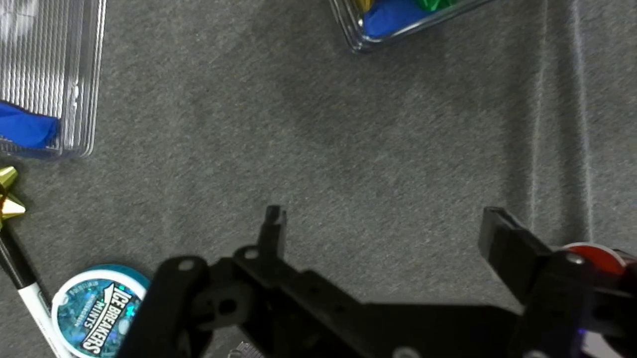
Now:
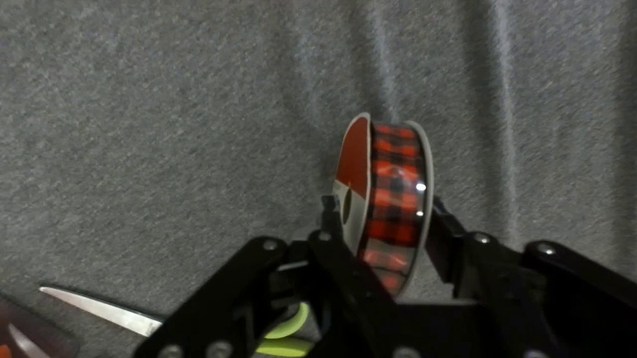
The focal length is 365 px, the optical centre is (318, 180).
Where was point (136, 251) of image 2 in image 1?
hidden
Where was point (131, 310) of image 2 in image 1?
out of view
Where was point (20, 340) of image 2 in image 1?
out of view
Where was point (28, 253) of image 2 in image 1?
hidden
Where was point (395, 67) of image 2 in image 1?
[593, 203]
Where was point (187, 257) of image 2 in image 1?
hidden
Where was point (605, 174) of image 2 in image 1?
out of view
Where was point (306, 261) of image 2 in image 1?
on the gripper
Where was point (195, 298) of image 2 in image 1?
on the gripper
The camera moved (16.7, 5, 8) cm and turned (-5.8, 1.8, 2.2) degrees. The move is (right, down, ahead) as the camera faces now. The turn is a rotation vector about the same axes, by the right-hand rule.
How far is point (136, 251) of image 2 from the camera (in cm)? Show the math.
Match in image 1: hidden, so can't triangulate
Depth ≈ 24.2 cm
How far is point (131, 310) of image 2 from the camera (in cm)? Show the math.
Match in image 1: out of view, so can't triangulate
Depth ≈ 24.9 cm
